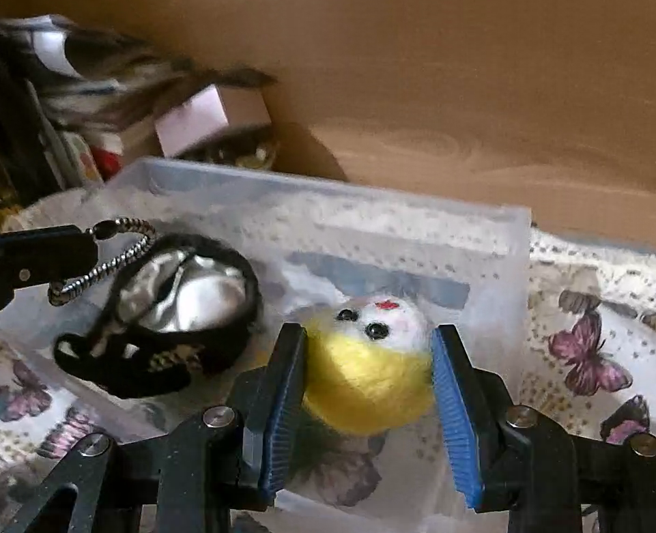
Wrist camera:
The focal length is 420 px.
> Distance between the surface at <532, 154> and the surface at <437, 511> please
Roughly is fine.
27 centimeters
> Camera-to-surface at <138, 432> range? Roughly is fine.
20 centimeters
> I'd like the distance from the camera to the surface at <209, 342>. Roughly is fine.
21 centimeters
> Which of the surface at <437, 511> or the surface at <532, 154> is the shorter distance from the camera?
the surface at <437, 511>
